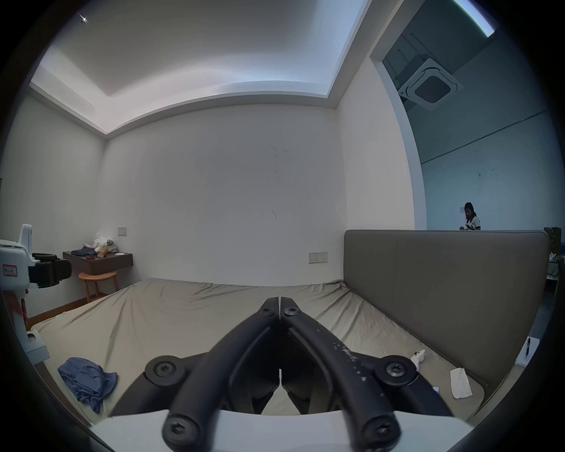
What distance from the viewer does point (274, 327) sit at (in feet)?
0.240

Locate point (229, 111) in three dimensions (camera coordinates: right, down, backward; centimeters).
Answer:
(-56.7, -123.2, -146.9)

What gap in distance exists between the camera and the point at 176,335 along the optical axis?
596 millimetres

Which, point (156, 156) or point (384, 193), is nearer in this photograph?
point (384, 193)

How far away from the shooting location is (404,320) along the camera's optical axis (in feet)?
1.971

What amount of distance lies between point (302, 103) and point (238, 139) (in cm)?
80.6

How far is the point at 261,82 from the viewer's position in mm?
1402

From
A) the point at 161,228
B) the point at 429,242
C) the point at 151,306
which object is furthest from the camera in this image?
the point at 161,228

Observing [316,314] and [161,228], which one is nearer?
[316,314]

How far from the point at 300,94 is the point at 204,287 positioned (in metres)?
2.081

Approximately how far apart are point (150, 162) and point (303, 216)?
1789 mm

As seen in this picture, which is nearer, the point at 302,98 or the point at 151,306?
the point at 151,306

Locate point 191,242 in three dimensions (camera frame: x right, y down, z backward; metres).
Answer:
(-0.859, 0.155, -1.416)

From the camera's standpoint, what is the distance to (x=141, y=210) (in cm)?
138.2

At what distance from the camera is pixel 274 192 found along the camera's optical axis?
57.83 inches

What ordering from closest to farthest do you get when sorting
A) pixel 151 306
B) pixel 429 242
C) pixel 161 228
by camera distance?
pixel 429 242 → pixel 151 306 → pixel 161 228

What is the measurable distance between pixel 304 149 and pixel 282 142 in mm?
225

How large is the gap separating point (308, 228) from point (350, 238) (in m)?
0.375

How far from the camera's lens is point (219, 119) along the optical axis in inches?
57.52

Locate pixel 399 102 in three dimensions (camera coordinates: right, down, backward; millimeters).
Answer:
(748, -791, -696)

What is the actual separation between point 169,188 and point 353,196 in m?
1.771

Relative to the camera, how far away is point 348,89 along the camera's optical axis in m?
1.156

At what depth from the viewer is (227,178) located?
57.14 inches
